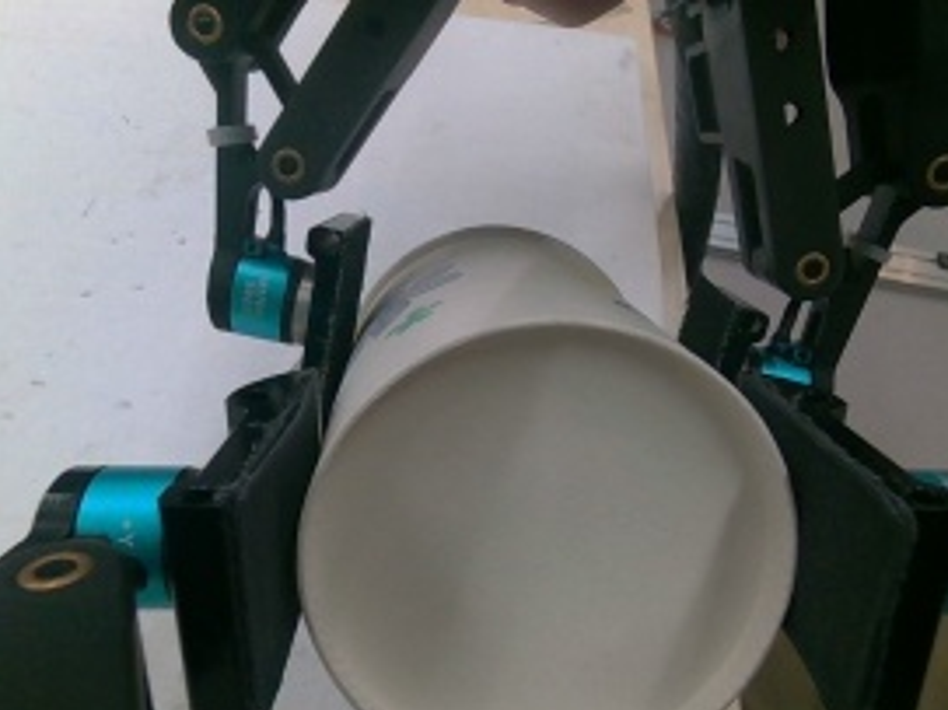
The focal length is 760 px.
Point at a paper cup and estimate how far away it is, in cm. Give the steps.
Position in the image: (540, 540)
Edges: (324, 451), (790, 591)
Size in the image = √((790 − 324)² + (591 − 451)²) = 487 px
Real size ≈ 5.3 cm
Depth = focal length × real size / size in the image = 760 × 5.3 / 487 = 8.3 cm
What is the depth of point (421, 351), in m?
0.08
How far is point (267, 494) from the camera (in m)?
0.08
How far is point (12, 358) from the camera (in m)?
0.27
